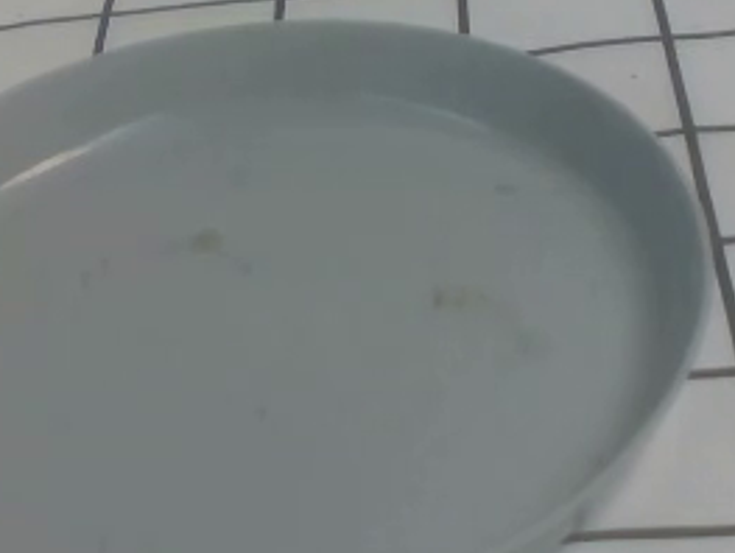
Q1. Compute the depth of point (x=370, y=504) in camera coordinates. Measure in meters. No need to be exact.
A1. 0.31 m.

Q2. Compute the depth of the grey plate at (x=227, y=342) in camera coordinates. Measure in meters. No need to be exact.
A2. 0.36 m.

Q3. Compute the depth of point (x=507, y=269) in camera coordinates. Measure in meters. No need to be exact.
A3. 0.36 m.

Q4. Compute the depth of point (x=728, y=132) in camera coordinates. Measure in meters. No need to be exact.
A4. 0.40 m.

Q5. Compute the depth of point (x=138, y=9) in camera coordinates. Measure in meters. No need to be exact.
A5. 0.48 m.

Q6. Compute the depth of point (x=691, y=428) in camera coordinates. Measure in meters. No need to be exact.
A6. 0.32 m.

